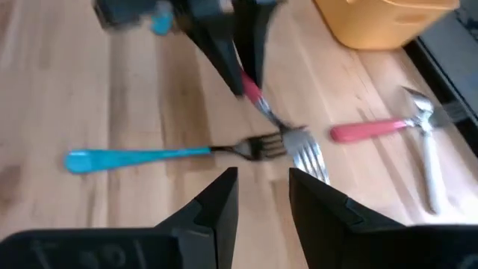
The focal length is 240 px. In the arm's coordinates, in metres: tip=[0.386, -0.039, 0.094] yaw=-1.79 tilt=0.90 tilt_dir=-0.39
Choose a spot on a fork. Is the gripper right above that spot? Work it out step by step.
Fork: at (261, 148)
Where the gripper would land: (229, 219)
Gap right in the image ≈ 0.028 m
Gap up in the image ≈ 0.066 m
Image right, in the arm's axes = (cos(yaw), sin(yaw)) = (cos(-1.79), sin(-1.79)) = (-0.217, -0.976)
Image up, in the arm's axes = (-sin(yaw), cos(yaw)) = (0.976, -0.217)
Move = gap right · image right + gap up · image up = 0.028 · (-0.217, -0.976) + 0.066 · (0.976, -0.217) = (0.058, -0.042) m
New position = tip + move = (0.386, -0.039) + (0.058, -0.042) = (0.444, -0.081) m
Distance to move = √(0.058² + (-0.042)²) = 0.072 m
Lined up (within 0.02 m)? 0.072 ≥ 0.02, so no
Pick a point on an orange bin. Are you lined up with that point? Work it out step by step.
Orange bin: at (372, 25)
Where the gripper would land: (229, 219)
Gap right in the image ≈ 0.162 m
Gap up in the image ≈ 0.228 m
Image right, in the arm's axes = (cos(yaw), sin(yaw)) = (cos(-1.79), sin(-1.79)) = (-0.217, -0.976)
Image up, in the arm's axes = (-sin(yaw), cos(yaw)) = (0.976, -0.217)
Move = gap right · image right + gap up · image up = 0.162 · (-0.217, -0.976) + 0.228 · (0.976, -0.217) = (0.187, -0.208) m
New position = tip + move = (0.386, -0.039) + (0.187, -0.208) = (0.573, -0.247) m
Distance to move = √(0.187² + (-0.208)²) = 0.280 m
Lined up (within 0.02 m)? 0.280 ≥ 0.02, so no
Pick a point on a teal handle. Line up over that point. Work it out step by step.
Teal handle: at (85, 161)
Where the gripper would land: (229, 219)
Gap right in the image ≈ -0.117 m
Gap up in the image ≈ 0.037 m
Image right, in the arm's axes = (cos(yaw), sin(yaw)) = (cos(-1.79), sin(-1.79)) = (-0.217, -0.976)
Image up, in the arm's axes = (-sin(yaw), cos(yaw)) = (0.976, -0.217)
Move = gap right · image right + gap up · image up = -0.117 · (-0.217, -0.976) + 0.037 · (0.976, -0.217) = (0.062, 0.106) m
New position = tip + move = (0.386, -0.039) + (0.062, 0.106) = (0.448, 0.067) m
Distance to move = √(0.062² + 0.106²) = 0.123 m
Already lined up (within 0.02 m)? 0.123 ≥ 0.02, so no
